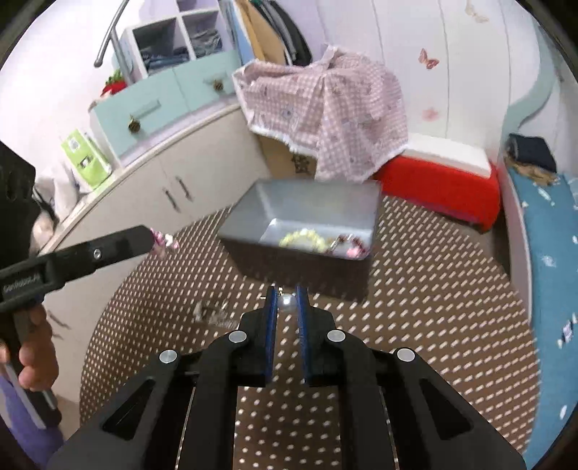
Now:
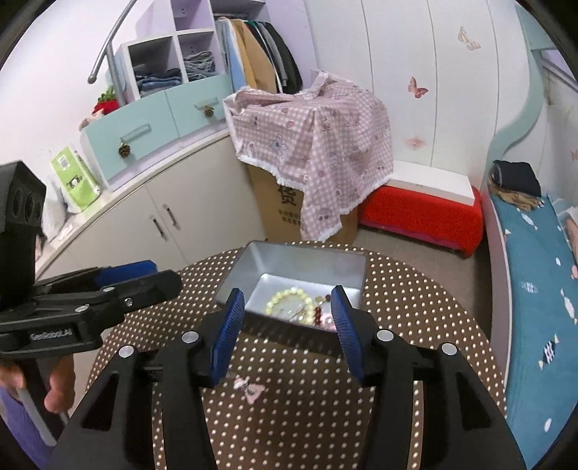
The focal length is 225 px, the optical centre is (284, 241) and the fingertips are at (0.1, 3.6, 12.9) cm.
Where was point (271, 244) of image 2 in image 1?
[277, 184]
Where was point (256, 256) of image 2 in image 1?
[263, 200]
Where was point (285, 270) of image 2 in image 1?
[295, 214]
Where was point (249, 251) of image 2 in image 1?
[255, 193]
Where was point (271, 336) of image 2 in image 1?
[278, 280]
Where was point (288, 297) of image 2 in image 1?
[298, 238]
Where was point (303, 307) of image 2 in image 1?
[314, 248]
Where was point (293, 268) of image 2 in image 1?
[303, 211]
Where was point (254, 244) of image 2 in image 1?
[259, 185]
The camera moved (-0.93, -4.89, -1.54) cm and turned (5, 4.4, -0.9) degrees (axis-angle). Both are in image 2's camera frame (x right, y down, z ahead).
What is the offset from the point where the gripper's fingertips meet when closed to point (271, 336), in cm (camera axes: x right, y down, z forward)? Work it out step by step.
In image 1: (278, 280)
Lens distortion: too large to triangulate
Estimated depth: about 22.8 cm
Right of the camera: about -1.4 cm
Down from the camera: about 10.4 cm
Offset = (right, down, depth) - fingertips = (-1.4, 10.4, 22.8) - (0.1, 3.6, 12.9) = (-1.5, 6.8, 9.9) cm
Between the fingers? no
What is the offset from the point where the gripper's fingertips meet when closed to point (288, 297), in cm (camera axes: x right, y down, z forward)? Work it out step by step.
In image 1: (298, 238)
Lens distortion: small
With the camera's turn undone = (298, 238) rotated by (-5, -4.4, 0.9) degrees = (281, 258)
Disparity in y = 258 - 297 = -39 px
Pixels from centre = 258 - 241 = 17 px
Depth = (focal length * move down - pixels from centre * move ahead) / disparity = (225 * (-4.89) - 17 * (-1.54)) / (-39) = (-1100.25 - (-26.18)) / (-39) = -1074.07 / (-39) = 27.5 cm
Right of the camera = (x - centre x) * depth / focal length = (288 - 284) * 27.5 / 225 = 0.5 cm
Down from the camera = (y - centre y) * depth / focal length = (297 - 241) * 27.5 / 225 = 6.8 cm
Offset = (right, down, depth) - fingertips = (0.5, 6.8, 27.5) - (0.1, 3.6, 12.9) = (0.4, 3.2, 14.6) cm
Between the fingers? no
